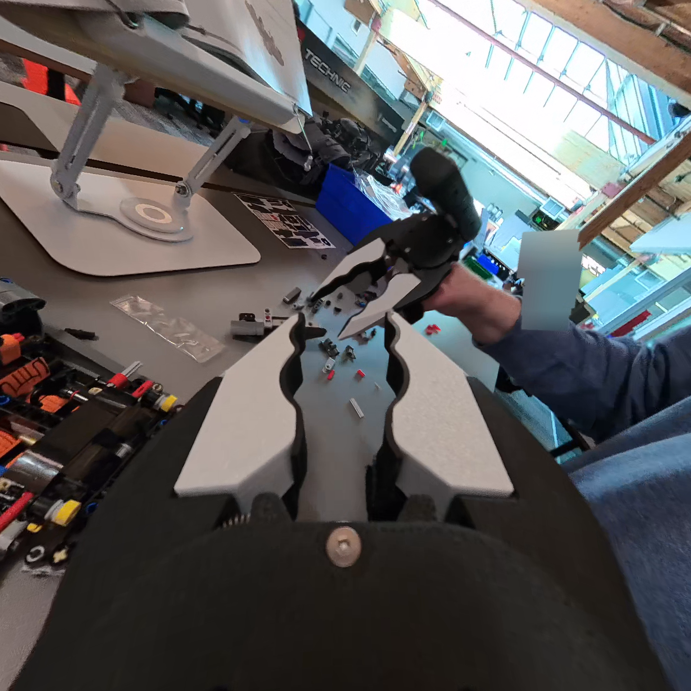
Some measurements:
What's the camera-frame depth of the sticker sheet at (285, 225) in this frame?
~55.0cm
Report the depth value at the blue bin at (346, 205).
~66.3cm
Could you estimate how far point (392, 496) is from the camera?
~25.4cm
